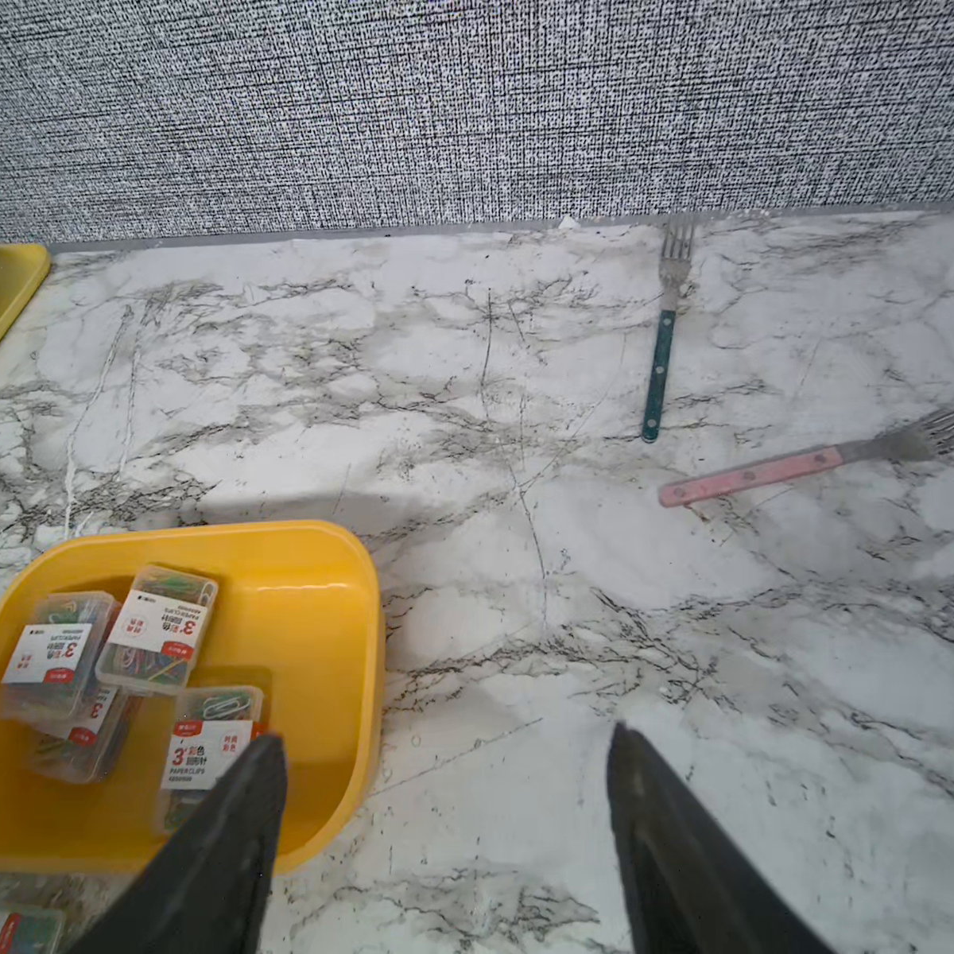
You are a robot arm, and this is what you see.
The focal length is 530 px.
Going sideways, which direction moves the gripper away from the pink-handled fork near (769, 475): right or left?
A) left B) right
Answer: A)
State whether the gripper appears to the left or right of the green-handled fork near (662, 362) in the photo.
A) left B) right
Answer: A)
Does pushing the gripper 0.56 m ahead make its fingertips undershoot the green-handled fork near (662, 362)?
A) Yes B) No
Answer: B)
